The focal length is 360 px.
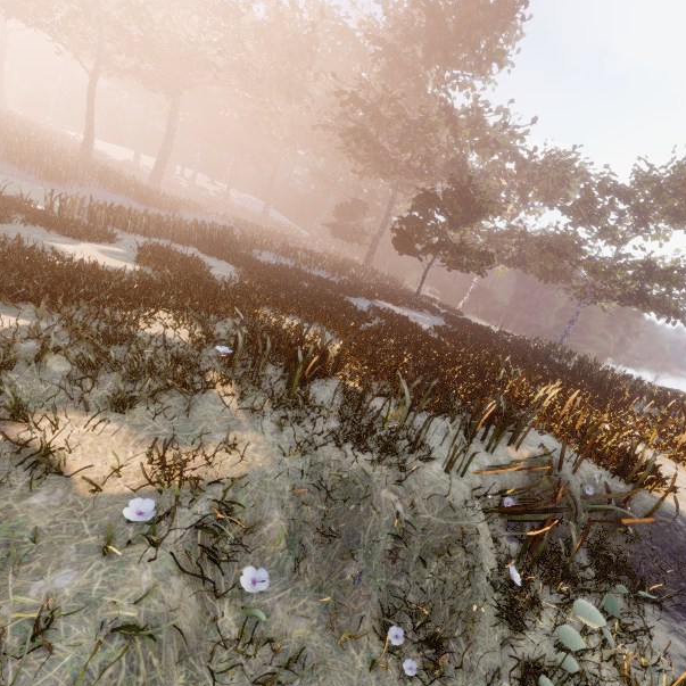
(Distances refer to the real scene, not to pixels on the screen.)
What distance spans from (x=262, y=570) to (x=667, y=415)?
18.7 m

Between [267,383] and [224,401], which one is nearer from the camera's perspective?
[224,401]

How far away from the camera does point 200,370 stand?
6186 millimetres

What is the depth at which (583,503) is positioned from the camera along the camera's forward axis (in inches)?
291

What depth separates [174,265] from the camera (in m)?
12.2

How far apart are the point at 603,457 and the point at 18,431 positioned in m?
10.7

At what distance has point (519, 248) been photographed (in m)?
39.0

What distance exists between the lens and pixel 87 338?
6.04m

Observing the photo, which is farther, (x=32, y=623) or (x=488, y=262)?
(x=488, y=262)

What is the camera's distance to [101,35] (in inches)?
1174

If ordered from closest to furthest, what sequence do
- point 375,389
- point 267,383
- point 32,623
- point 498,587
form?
point 32,623, point 498,587, point 267,383, point 375,389

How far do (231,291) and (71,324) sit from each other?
5224mm

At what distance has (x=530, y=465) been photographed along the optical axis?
26.2ft

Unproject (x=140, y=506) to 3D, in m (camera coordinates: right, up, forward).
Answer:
(-1.68, -1.36, 3.02)

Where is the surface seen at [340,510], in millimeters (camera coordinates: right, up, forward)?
(-32, -2311, 5019)

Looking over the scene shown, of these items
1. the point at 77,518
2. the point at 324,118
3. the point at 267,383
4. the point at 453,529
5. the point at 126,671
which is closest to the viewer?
the point at 126,671

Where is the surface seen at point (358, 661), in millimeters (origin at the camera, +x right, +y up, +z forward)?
(168, -3374, 3846)

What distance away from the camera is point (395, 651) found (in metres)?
3.93

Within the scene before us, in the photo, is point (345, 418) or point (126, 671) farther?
point (345, 418)

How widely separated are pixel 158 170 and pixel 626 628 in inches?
2075

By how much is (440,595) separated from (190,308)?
7.48 metres

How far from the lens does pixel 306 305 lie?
13333 millimetres

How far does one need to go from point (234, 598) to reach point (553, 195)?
4801 cm
